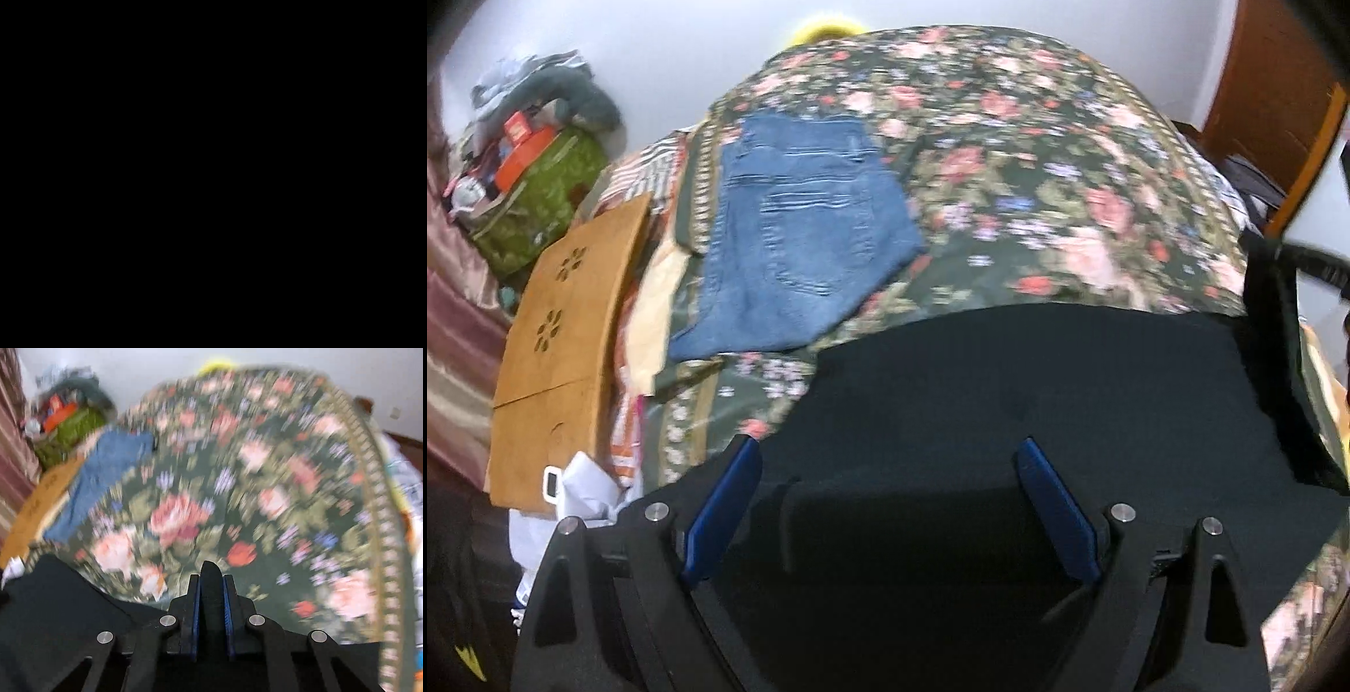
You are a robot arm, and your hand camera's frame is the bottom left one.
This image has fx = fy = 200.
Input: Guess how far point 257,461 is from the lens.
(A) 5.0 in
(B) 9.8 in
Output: B
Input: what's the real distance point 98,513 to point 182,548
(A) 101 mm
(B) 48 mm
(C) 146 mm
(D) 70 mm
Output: C
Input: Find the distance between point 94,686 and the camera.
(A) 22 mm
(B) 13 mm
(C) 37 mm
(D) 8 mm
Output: C
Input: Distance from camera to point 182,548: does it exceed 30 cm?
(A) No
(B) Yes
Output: A
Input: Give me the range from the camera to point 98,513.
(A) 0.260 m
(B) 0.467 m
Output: A
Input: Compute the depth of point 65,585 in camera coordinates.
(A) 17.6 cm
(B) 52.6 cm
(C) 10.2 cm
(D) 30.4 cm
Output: A
